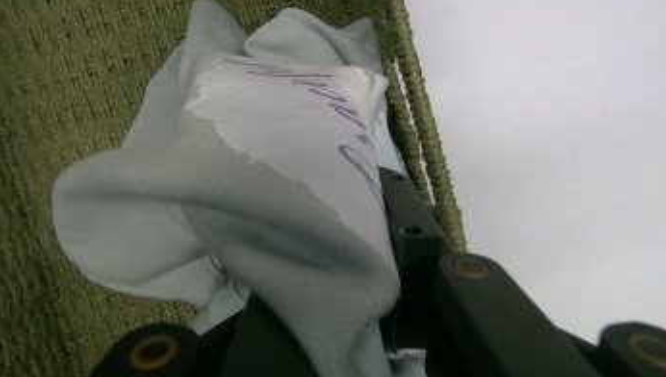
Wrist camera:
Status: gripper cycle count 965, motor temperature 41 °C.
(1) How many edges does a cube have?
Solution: A cube has 12 edges.
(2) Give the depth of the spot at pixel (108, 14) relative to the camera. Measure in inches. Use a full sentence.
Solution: The camera is separated from the spot at pixel (108, 14) by 10 inches.
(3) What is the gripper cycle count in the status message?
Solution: The gripper cycle count is 965.
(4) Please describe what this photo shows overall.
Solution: A black gripper is at a piece of thin grey fabric that has a white patch with purple cursive lettering. The fabric is bunched up against a woven, olive-green basket-like surface. A plain pale surface fills the right side of the view.
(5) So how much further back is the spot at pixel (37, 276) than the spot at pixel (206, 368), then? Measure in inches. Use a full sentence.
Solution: Along the optical axis, the spot at pixel (37, 276) is offset behind the spot at pixel (206, 368) by 8 inches.
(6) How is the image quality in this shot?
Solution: The picture is somewhat soft and grainy, with muted, dim lighting.
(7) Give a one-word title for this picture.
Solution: Fabric
